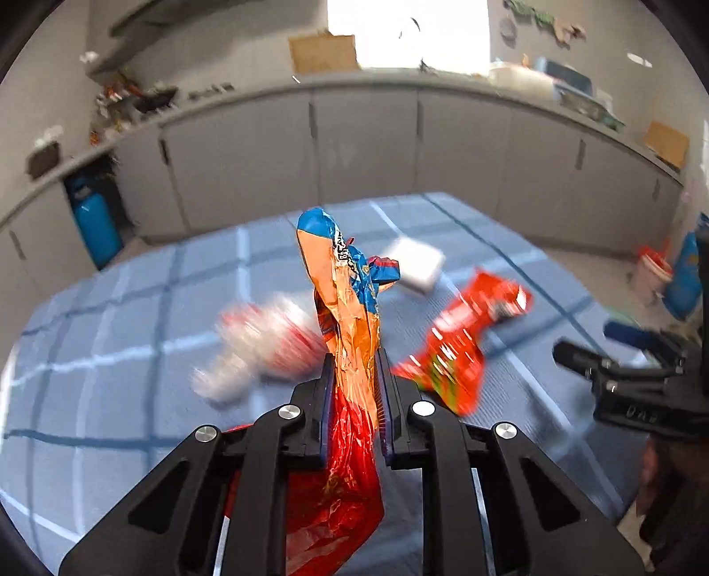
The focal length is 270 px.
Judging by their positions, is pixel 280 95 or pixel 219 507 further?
pixel 280 95

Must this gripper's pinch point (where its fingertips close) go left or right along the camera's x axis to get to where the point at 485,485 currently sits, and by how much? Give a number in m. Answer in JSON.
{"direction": "right", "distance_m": 0.038}

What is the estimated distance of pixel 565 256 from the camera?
1.15 m

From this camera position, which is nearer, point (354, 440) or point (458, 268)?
point (354, 440)

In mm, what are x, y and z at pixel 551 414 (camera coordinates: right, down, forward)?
(159, 99, 158)

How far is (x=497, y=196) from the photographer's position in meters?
1.08

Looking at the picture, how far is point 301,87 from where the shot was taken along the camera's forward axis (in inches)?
33.95

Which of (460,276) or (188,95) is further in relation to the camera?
(188,95)

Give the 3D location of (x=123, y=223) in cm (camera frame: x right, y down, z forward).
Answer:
(-150.2, -44.1, 129.9)

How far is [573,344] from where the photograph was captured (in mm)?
131

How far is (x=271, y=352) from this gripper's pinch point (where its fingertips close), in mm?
74

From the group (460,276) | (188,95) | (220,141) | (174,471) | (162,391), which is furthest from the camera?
(188,95)

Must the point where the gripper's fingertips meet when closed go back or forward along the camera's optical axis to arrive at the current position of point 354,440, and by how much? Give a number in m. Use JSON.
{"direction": "back", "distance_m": 0.045}

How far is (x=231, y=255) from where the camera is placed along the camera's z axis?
33.4 centimetres

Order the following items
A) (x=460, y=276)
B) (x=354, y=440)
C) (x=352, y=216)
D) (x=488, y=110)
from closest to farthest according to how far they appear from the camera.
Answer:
(x=354, y=440)
(x=460, y=276)
(x=352, y=216)
(x=488, y=110)

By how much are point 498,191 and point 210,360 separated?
1277 mm

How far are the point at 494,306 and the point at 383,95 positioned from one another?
39.47 inches

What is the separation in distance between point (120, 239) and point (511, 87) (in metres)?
2.32

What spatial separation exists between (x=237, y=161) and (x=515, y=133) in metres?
1.25

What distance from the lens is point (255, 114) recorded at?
3.083 ft

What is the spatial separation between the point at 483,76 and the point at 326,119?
1.06 meters

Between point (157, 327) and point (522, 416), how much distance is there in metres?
0.36

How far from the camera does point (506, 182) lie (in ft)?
3.39

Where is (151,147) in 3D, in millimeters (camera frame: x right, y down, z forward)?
(-1061, -760, 1008)

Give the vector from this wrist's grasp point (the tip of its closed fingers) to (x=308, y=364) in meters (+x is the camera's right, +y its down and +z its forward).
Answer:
(-0.029, 0.016, 0.051)

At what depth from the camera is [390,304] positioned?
0.26 metres

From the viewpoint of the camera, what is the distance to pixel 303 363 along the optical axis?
180mm
